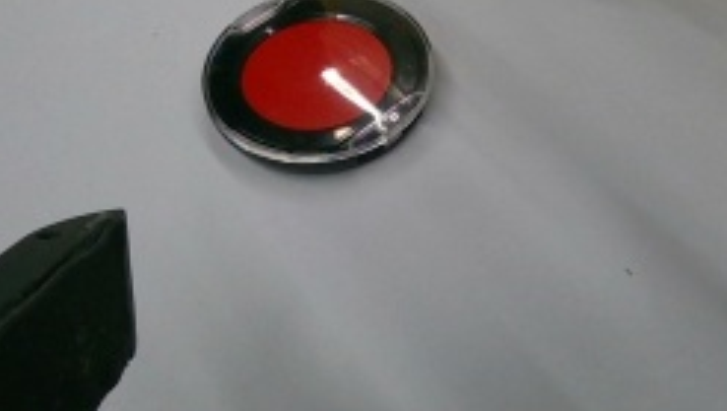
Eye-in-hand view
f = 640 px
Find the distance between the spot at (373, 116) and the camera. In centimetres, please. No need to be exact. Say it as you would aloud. Sixteen centimetres.
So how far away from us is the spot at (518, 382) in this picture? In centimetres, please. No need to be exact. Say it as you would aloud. Thirteen centimetres.
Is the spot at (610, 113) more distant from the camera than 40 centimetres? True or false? False.
